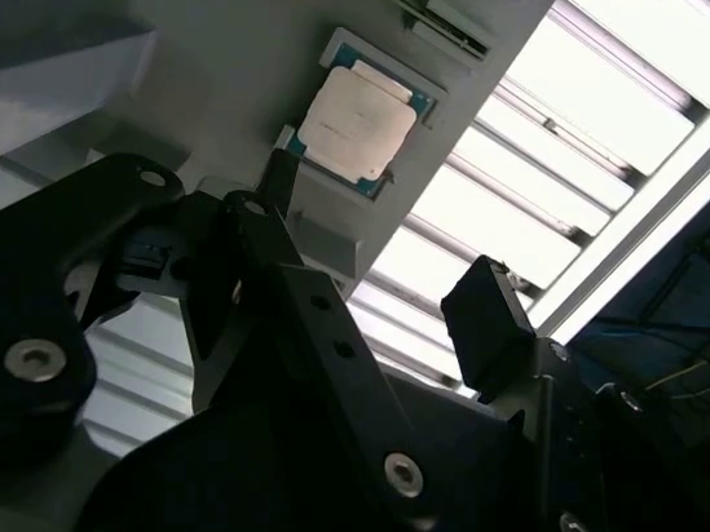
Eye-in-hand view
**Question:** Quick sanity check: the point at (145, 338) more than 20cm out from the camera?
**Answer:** Yep.

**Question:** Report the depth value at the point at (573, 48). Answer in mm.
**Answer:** 229mm.

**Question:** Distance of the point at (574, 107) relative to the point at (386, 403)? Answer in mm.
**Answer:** 220mm.

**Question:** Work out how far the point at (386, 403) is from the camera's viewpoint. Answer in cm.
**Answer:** 7.2cm.

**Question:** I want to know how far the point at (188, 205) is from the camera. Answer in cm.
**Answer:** 10.7cm.

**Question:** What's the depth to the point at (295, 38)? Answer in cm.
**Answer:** 22.0cm.

